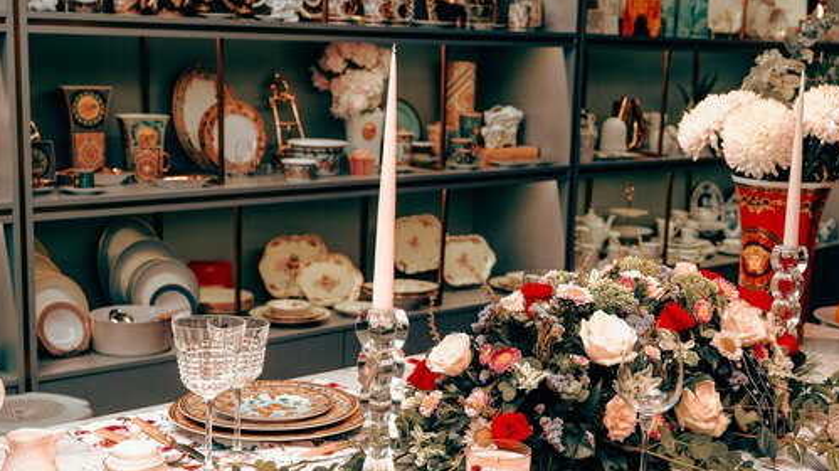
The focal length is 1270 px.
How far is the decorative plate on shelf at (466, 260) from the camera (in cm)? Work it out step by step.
Edge pixels: (470, 233), (470, 286)
True size ≈ 17.5 cm
Apparent size = 286 - 233 = 53 px
Distance = focal length · true size / apparent size = 1270 · 17.5 / 53 = 419.3 cm
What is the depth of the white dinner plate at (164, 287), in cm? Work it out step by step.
Edge pixels: (128, 289), (200, 289)
True size ≈ 19.4 cm
Apparent size = 200 - 128 = 72 px
Distance = focal length · true size / apparent size = 1270 · 19.4 / 72 = 342.2 cm
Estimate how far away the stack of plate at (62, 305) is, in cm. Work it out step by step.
Edge pixels: (43, 245), (46, 353)
True size ≈ 27.4 cm
Apparent size = √((46 - 43)² + (353 - 245)²) = 108 px
Distance = focal length · true size / apparent size = 1270 · 27.4 / 108 = 322.2 cm
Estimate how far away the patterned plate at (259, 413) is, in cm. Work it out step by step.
Edge pixels: (168, 412), (361, 412)
True size ≈ 28.4 cm
Apparent size = 361 - 168 = 193 px
Distance = focal length · true size / apparent size = 1270 · 28.4 / 193 = 186.9 cm
